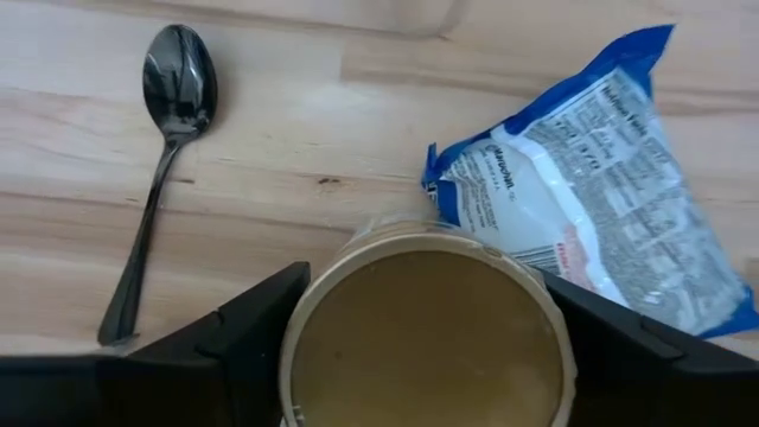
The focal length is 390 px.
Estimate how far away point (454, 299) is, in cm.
7.4
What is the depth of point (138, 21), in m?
0.197
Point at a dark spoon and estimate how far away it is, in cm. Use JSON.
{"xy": [178, 71], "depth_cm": 17.7}
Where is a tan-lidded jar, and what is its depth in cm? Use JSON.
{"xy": [425, 344], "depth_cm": 7.5}
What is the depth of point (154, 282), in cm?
20.7
